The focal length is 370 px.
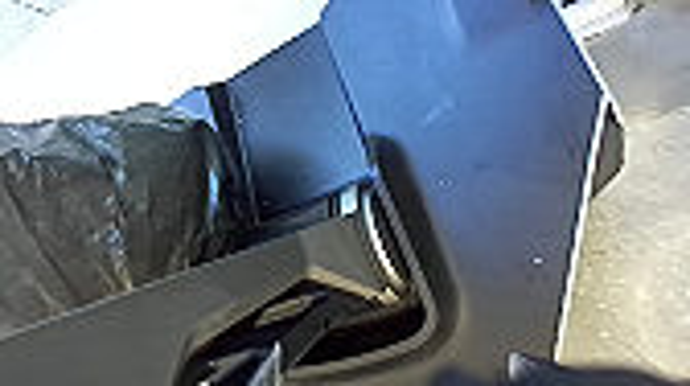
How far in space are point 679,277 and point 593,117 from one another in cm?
38.0

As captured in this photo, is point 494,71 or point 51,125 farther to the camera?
point 494,71

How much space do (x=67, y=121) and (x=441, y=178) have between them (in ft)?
1.159

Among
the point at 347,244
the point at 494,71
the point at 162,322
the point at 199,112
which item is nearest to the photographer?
the point at 162,322

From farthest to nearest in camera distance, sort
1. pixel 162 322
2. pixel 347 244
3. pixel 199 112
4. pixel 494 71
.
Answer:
pixel 199 112 → pixel 494 71 → pixel 347 244 → pixel 162 322

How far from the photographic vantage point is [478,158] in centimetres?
38.0

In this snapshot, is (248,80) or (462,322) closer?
(462,322)

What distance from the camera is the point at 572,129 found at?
0.348m

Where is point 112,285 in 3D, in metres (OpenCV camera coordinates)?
(-0.173, 0.069, 0.279)

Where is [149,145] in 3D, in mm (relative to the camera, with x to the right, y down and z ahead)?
(-178, -44, 341)

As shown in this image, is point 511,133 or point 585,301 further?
point 585,301

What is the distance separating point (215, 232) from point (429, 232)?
214 millimetres

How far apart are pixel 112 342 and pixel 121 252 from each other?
0.183m

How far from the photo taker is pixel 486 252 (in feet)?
1.187

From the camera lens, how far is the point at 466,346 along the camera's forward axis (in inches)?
14.02

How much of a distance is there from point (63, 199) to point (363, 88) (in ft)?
1.048

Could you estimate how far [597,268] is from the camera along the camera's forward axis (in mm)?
580

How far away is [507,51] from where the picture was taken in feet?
1.258

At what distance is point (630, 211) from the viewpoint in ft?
1.852

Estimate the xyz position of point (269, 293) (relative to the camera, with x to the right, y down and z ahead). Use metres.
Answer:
(-0.043, 0.059, 0.218)

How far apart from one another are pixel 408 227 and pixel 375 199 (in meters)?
0.050

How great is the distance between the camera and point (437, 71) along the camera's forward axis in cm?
41.3

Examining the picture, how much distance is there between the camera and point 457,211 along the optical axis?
0.377 metres
